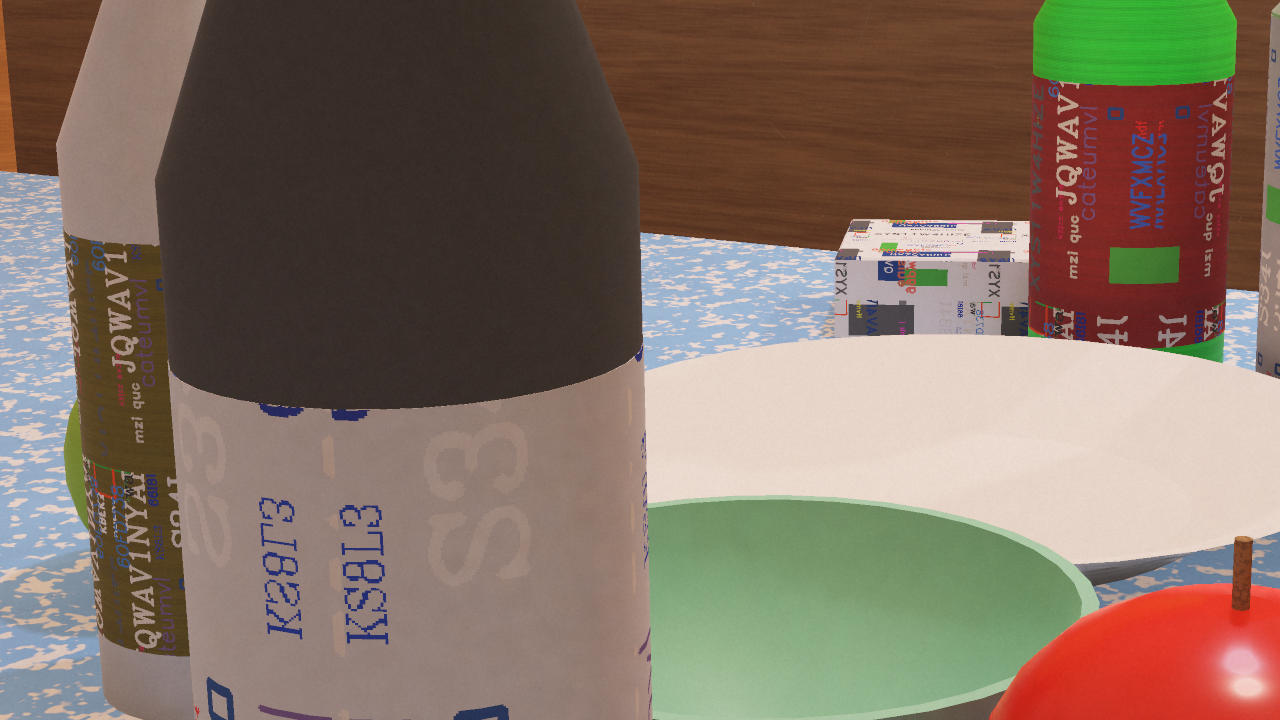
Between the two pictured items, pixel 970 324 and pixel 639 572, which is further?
pixel 970 324

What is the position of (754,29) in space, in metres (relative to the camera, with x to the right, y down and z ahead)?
(0.058, -0.167, 1.164)

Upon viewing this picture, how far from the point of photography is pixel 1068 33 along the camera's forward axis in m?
0.678

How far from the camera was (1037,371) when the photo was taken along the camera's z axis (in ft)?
2.177

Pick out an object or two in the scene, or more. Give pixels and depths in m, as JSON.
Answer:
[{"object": "box", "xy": [932, 278], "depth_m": 0.762}]

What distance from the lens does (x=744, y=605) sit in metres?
0.463

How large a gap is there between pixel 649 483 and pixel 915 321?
0.210m

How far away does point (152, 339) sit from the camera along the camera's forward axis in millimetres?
448

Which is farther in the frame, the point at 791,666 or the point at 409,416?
the point at 791,666

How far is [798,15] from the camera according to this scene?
3.770 ft

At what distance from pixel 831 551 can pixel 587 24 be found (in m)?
0.786

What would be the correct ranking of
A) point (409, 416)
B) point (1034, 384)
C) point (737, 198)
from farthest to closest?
point (737, 198) → point (1034, 384) → point (409, 416)

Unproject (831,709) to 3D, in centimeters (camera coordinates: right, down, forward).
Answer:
(3.7, 6.8, 45.0)

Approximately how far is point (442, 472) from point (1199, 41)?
456 millimetres

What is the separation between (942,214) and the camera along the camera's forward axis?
1.132m

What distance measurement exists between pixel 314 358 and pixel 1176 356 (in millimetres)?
432

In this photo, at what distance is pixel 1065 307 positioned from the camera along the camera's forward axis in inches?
27.44

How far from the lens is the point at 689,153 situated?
1200 mm
